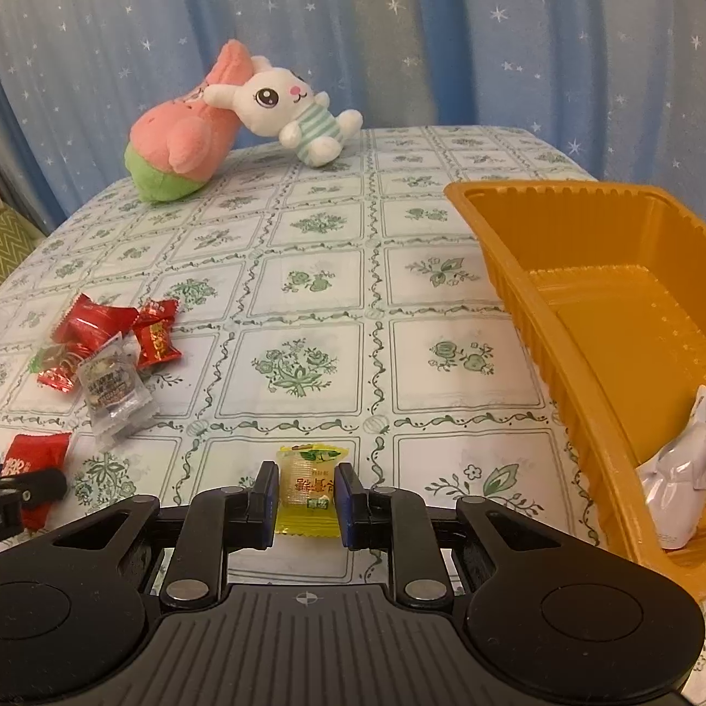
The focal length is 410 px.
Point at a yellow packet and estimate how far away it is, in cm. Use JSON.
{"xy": [305, 510], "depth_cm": 13.2}
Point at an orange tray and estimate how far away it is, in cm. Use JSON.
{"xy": [622, 294], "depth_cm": 23.4}
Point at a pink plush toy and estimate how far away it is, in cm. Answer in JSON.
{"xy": [178, 144], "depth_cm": 40.0}
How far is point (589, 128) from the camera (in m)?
0.527
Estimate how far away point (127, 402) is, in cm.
22.7
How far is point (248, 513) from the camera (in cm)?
9.3
